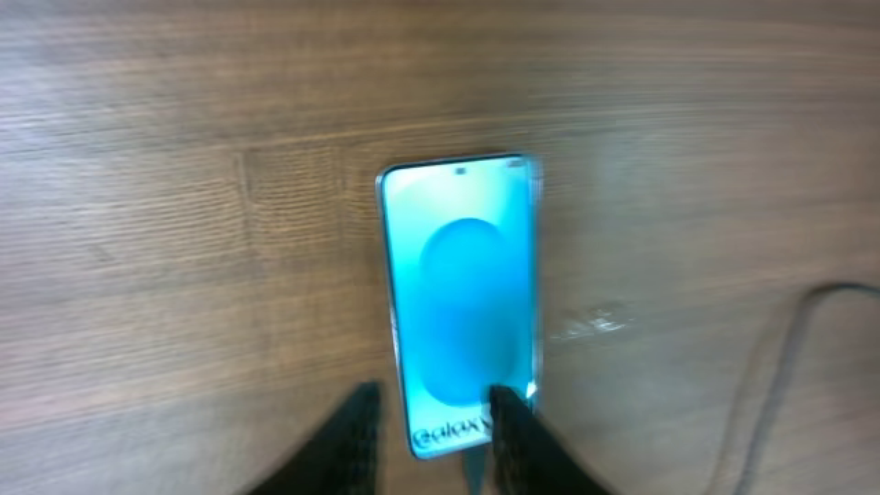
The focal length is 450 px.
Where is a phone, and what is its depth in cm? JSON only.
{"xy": [457, 204], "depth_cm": 19.2}
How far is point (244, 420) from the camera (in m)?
0.195
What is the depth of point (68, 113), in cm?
14.8
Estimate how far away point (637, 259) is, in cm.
24.1
